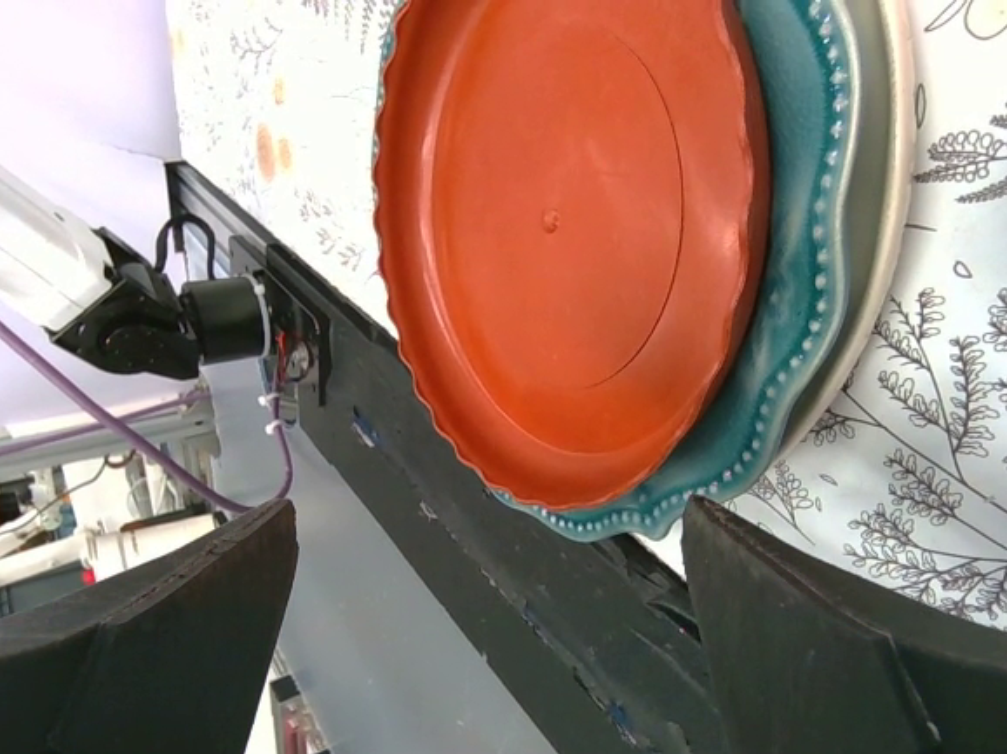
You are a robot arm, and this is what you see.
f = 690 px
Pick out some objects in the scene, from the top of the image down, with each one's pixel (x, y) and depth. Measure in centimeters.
- teal plate: [805, 53]; 12.7 cm
- beige plate: [880, 187]; 13.6 cm
- orange plate: [572, 211]; 20.1 cm

